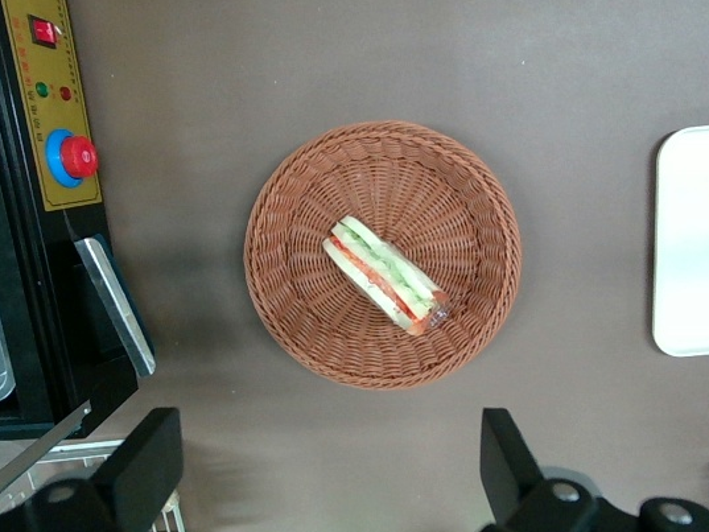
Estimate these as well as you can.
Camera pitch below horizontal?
approximately 74°
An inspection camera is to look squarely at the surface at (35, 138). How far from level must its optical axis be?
approximately 3°
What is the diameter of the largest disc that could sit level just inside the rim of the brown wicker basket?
approximately 27.3 centimeters
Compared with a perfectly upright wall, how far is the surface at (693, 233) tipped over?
approximately 90°
